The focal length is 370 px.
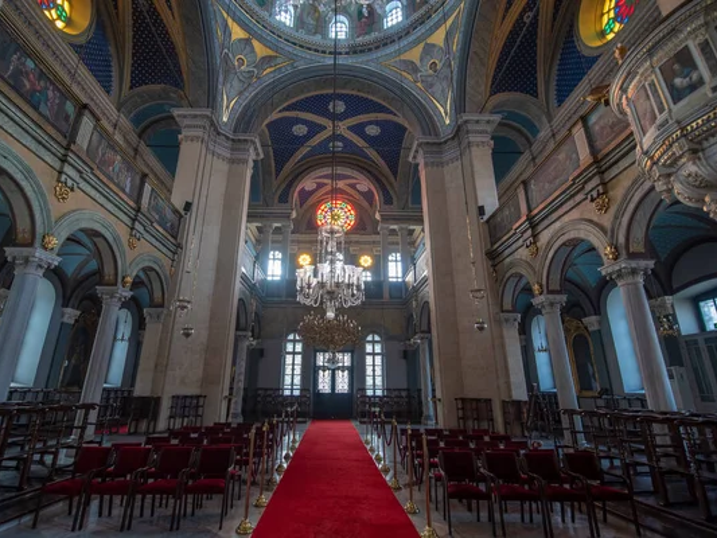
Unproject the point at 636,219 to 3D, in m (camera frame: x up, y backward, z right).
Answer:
(0.74, -5.80, 4.19)

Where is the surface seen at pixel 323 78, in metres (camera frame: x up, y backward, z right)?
(6.92, -13.46, -1.30)

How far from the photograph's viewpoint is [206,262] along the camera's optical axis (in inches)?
422

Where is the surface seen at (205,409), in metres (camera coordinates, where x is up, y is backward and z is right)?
(-3.80, -9.86, -4.16)

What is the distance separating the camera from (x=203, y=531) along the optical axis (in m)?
3.40

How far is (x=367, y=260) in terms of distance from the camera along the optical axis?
21934 mm

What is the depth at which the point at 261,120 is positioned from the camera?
13033 mm

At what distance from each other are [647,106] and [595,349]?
10545 millimetres

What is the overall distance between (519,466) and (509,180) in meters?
12.2

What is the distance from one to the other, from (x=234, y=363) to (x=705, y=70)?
15506mm

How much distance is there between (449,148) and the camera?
12313 millimetres

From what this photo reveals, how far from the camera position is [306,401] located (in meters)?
16.4

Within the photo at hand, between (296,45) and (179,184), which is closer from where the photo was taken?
(179,184)

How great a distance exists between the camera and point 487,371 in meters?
9.94

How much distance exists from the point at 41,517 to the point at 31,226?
3.91 metres

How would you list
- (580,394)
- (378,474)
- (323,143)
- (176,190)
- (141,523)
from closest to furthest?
(141,523), (378,474), (176,190), (580,394), (323,143)

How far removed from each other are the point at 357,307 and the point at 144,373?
10576 mm

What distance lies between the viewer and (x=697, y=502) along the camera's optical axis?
4.11 m

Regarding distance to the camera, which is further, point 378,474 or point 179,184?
point 179,184

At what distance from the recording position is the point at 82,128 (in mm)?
6177

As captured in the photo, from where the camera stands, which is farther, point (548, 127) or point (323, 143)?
point (323, 143)

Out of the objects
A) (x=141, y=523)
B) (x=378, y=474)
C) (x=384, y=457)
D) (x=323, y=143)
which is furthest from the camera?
(x=323, y=143)

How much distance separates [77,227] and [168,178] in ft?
29.5
